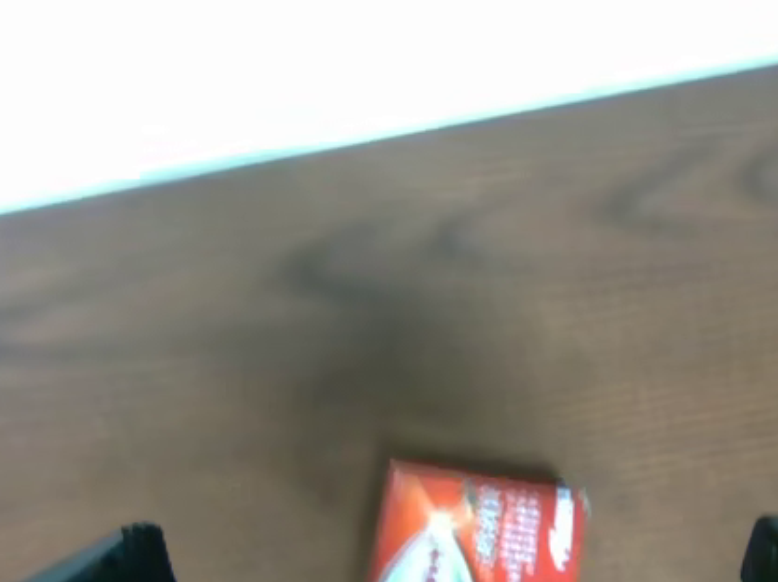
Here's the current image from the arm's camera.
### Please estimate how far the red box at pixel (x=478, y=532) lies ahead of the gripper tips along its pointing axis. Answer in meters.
Approx. 0.124 meters.

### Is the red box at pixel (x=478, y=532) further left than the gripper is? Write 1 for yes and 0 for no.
0

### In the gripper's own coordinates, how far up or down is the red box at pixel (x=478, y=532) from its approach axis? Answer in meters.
0.115 meters down.

